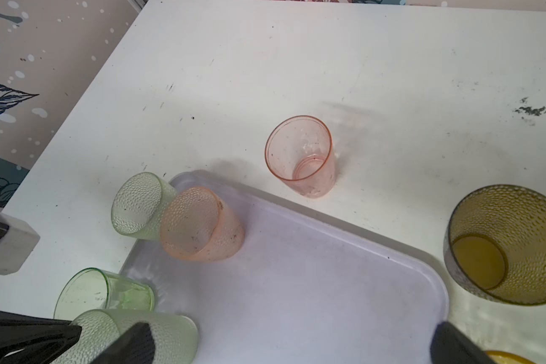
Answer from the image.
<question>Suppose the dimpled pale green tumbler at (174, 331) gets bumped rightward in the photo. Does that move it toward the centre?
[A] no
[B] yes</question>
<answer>B</answer>
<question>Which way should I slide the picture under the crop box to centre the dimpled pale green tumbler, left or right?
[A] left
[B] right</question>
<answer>B</answer>
